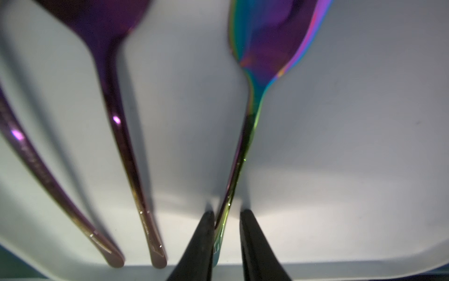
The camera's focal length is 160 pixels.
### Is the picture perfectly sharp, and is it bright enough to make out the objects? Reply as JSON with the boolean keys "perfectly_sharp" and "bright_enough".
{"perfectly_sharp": false, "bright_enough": true}

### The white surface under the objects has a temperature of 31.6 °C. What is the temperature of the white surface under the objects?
The white surface is at 31.6 °C.

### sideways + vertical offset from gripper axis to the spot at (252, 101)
Right 0.5 centimetres; up 7.3 centimetres

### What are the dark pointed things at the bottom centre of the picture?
Your gripper's fingertips

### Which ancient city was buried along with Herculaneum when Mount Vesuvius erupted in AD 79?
Pompeii was buried along with Herculaneum in that eruption.

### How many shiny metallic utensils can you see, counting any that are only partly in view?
Three

